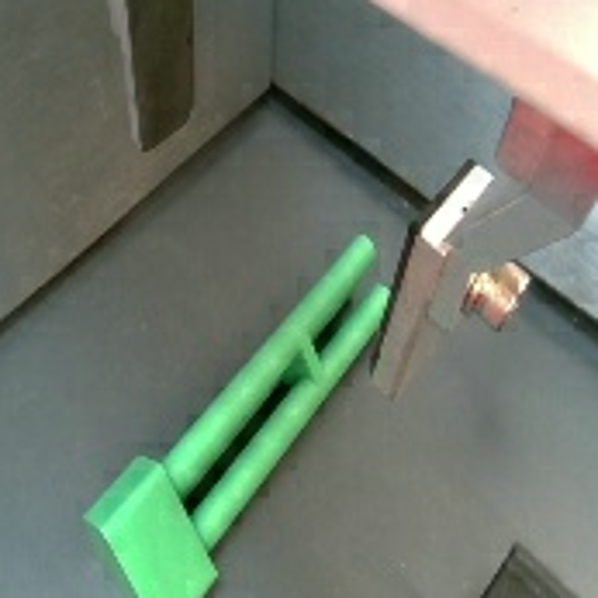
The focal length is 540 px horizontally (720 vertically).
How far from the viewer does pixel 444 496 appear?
22.9cm

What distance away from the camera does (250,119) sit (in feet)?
1.082

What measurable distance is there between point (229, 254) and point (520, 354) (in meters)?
0.145

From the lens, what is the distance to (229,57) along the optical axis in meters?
0.313

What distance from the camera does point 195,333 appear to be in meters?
0.251

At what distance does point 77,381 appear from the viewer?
9.06 inches

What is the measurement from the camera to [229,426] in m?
0.197

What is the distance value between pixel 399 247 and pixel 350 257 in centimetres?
6.0

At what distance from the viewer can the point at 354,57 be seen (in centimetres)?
31.7

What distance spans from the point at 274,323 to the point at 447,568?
0.109 metres

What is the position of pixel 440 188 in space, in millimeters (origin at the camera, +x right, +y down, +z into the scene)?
(73, -43, 298)

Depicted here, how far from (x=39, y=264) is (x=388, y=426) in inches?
6.66

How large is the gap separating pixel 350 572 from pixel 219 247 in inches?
5.36

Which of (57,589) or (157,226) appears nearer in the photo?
(57,589)

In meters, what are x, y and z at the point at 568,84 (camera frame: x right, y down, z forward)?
(0.031, -0.019, 0.068)

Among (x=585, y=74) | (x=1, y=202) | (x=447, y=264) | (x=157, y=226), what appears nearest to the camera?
(x=585, y=74)

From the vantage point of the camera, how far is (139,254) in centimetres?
27.0

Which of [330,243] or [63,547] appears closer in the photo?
[63,547]

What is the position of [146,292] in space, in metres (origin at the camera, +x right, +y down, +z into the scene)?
(-0.074, -0.003, 0.259)

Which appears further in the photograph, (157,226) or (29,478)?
(157,226)

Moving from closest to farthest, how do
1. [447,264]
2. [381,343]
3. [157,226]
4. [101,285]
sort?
1. [447,264]
2. [381,343]
3. [101,285]
4. [157,226]

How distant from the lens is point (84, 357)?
236 millimetres

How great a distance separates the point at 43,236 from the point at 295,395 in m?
0.131
